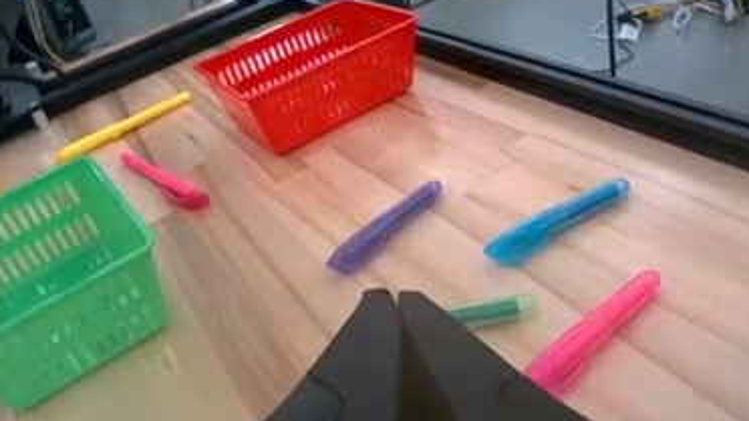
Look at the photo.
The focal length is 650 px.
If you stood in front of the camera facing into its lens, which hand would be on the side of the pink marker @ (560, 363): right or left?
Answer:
left
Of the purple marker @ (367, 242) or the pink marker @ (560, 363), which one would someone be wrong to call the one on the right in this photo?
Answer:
the purple marker
